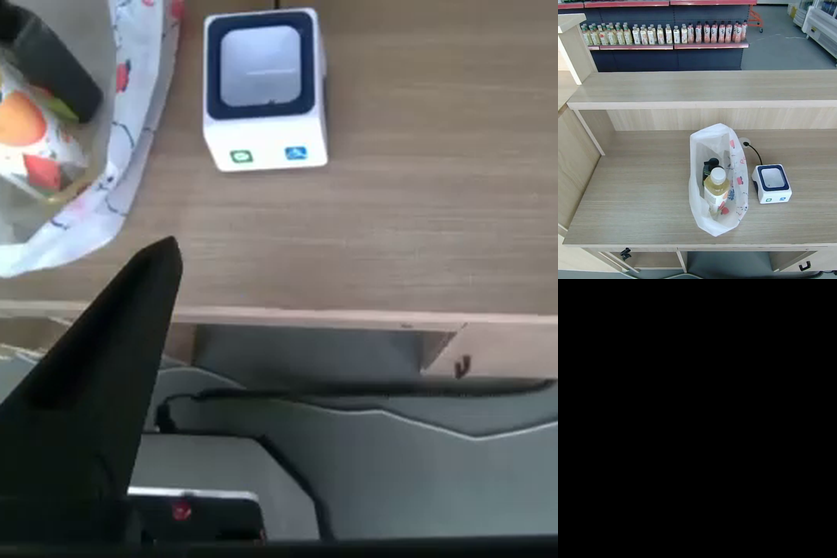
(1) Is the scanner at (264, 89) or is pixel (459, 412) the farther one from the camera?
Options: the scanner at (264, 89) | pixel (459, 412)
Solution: pixel (459, 412)
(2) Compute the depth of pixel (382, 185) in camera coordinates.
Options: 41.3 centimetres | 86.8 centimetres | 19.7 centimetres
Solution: 41.3 centimetres
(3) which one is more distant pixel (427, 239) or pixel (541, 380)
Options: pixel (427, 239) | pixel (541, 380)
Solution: pixel (541, 380)
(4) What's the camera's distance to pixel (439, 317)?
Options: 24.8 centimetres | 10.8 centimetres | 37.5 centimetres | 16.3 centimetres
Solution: 37.5 centimetres
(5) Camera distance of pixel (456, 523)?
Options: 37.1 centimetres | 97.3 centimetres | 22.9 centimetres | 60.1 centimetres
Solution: 97.3 centimetres
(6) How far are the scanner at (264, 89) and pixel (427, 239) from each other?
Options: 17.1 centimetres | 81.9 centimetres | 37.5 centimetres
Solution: 17.1 centimetres
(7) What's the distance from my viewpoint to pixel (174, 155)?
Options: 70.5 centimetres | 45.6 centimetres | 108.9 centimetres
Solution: 45.6 centimetres
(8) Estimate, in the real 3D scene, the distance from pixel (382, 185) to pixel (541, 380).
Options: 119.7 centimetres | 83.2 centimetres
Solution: 83.2 centimetres
